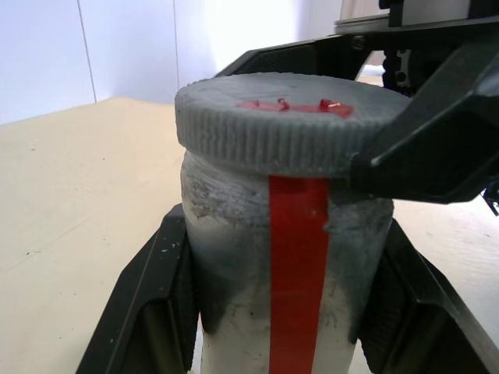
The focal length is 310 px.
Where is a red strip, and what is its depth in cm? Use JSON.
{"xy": [299, 200], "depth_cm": 5.4}
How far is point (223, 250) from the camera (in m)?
0.060
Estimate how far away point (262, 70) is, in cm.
9.7
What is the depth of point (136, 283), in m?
0.060
